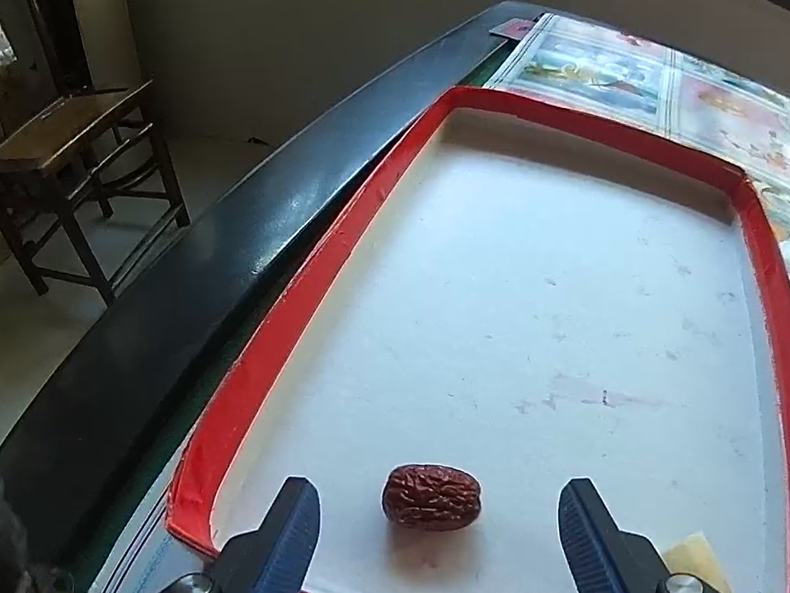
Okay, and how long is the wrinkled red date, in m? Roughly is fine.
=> 0.03 metres.
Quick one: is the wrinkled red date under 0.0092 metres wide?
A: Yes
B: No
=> B
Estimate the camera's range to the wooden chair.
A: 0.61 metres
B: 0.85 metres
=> B
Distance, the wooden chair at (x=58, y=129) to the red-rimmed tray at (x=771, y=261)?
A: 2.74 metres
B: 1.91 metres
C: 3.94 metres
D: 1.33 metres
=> D
